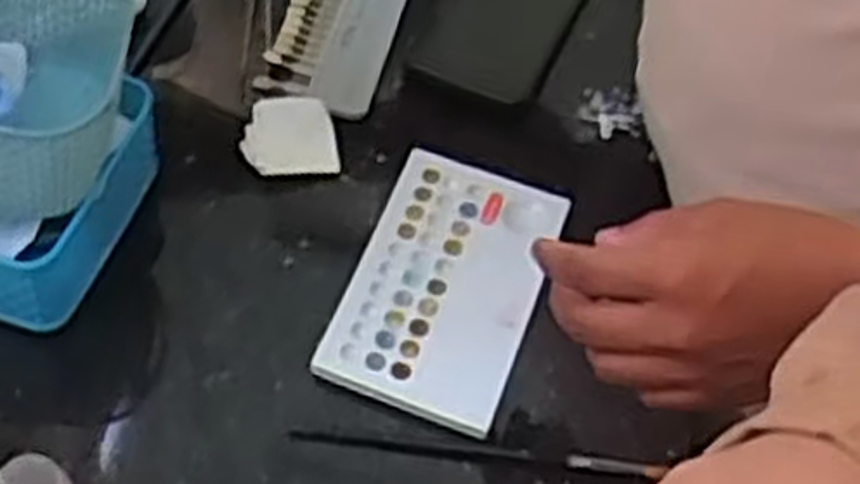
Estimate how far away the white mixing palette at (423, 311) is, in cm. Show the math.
Edges: (484, 170), (396, 408)
Actual size ≈ 13.4 cm
Apparent size = sqrt((484 - 396)^2 + (408 - 170)^2) = 254 px
Focal length ≈ 1270 px
Distance = focal length * actual size / apparent size = 1270 * 13.4 / 254 = 67.0 cm
